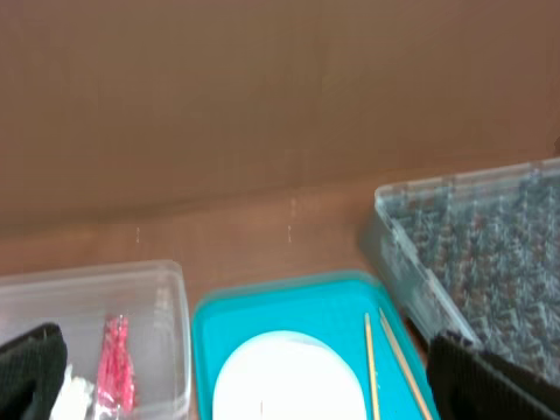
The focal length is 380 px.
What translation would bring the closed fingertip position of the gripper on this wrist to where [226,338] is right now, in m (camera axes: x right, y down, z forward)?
(-0.069, 0.153, 0.448)

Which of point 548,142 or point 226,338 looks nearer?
point 226,338

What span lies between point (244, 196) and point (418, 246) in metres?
0.32

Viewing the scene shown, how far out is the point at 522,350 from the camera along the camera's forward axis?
56.5 centimetres

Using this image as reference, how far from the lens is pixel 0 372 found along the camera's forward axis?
0.218ft

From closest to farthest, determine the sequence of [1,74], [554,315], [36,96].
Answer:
1. [1,74]
2. [36,96]
3. [554,315]

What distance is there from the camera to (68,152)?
1.836 ft

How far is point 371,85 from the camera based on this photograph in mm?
638

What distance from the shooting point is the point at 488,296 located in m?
0.62

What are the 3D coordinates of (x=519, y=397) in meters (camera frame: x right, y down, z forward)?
(0.041, 0.032, 0.068)

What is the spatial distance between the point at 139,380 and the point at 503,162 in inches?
34.21

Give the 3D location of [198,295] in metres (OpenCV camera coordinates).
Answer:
(-0.129, 0.135, 0.590)

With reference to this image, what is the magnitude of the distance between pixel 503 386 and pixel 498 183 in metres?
0.73

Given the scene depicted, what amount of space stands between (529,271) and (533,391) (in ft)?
2.31

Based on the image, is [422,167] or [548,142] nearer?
[422,167]

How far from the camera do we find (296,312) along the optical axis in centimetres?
58.7

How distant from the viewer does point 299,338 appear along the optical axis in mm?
552

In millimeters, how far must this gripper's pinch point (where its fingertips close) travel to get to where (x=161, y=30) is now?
488

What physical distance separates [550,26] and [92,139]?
766 mm

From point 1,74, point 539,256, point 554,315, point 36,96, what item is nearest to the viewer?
point 1,74

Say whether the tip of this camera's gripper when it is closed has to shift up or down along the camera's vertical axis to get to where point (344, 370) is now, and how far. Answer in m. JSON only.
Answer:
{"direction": "down", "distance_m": 0.181}

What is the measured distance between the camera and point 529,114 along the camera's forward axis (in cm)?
80.9

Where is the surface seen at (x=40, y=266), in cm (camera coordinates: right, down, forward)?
(-39.7, 9.4, 59.2)

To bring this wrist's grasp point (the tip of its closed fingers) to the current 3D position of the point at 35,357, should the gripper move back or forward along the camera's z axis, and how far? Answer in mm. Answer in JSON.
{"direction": "back", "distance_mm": 17}

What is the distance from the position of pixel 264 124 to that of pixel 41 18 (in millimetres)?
338

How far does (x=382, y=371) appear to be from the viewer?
0.54 meters

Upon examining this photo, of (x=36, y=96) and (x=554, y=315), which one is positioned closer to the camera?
(x=36, y=96)
